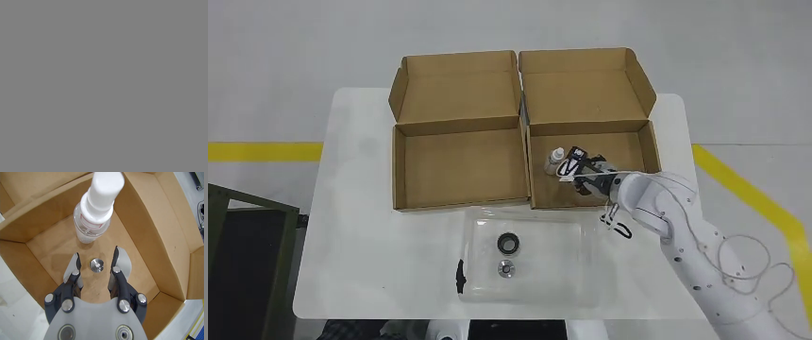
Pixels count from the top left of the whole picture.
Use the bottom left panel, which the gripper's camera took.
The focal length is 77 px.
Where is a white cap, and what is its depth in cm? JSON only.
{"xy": [93, 219], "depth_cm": 5.8}
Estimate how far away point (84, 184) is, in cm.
10.9
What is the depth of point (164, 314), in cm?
16.2
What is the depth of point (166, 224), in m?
0.169
